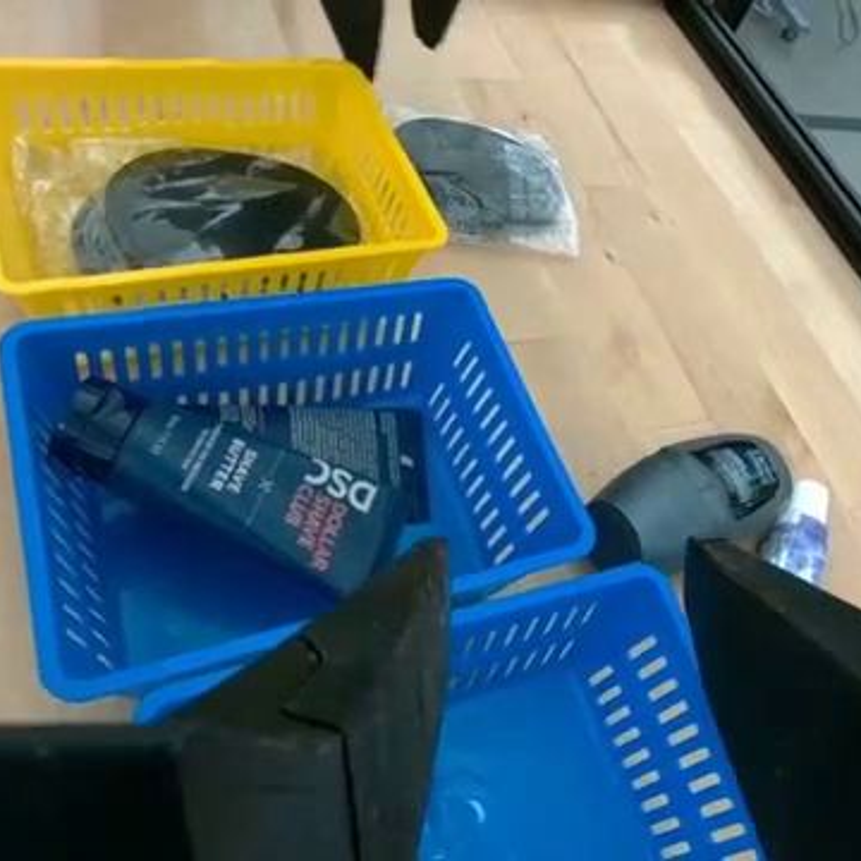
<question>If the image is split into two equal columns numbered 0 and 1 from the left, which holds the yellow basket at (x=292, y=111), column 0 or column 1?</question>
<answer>column 0</answer>
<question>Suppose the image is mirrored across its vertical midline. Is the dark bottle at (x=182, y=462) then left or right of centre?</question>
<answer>right</answer>
